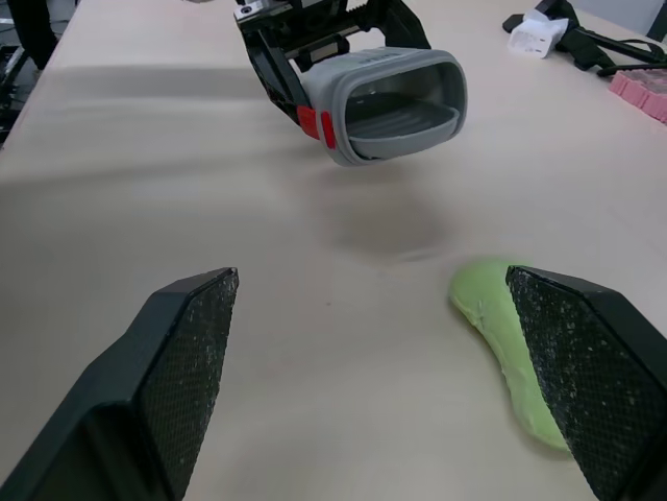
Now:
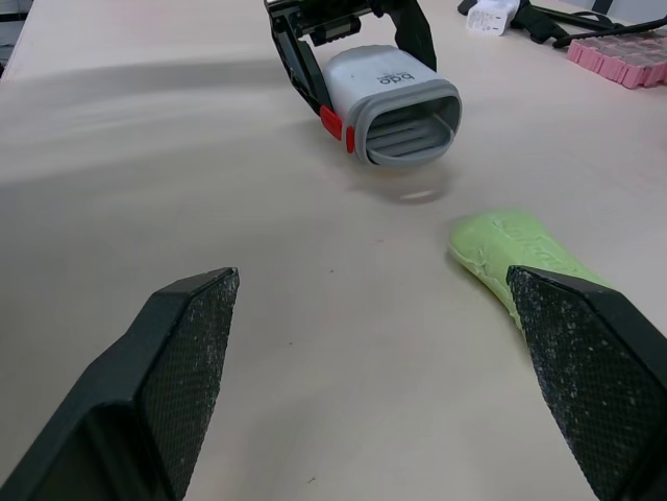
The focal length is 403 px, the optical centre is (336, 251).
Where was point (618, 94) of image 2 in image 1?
[660, 134]
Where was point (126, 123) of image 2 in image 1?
[155, 126]
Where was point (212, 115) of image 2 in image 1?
[237, 124]
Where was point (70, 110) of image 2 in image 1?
[104, 107]
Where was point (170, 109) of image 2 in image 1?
[198, 114]
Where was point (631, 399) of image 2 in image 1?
on the gripper
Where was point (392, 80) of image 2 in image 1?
moved
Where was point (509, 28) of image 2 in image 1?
[553, 51]
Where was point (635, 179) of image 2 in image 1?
[662, 232]
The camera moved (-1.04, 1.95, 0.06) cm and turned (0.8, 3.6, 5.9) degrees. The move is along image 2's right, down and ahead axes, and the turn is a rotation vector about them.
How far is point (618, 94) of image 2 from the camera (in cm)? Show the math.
In image 1: (660, 134)
Lens distortion: too large to triangulate
Depth ≈ 36.1 cm
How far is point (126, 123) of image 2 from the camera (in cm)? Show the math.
In image 1: (155, 126)
Lens distortion: small
Corrected for the turn = (155, 126) rotated by (-0.8, -3.6, -5.9) degrees = (112, 149)
Parallax in y = 149 − 123 = 26 px
Pixels from centre = 149 − 251 = -102 px
Depth = (focal length × move down − pixels from centre × move ahead) / parallax = (403 × 1.95 − (-102) × 0.06) / 26 = (785.85 − (-6.12)) / 26 = 791.97 / 26 = 30.5 cm
